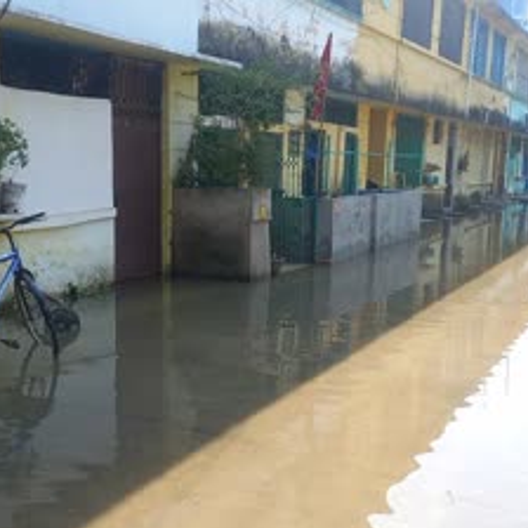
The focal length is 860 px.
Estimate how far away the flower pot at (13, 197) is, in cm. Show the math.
Endpoints: (12, 180), (12, 214)
Real span: about 31.1 cm
Apparent span = 214 - 180 = 34 px
Depth = focal length * real span / apparent span = 860 * 31.1 / 34 = 786.6 cm
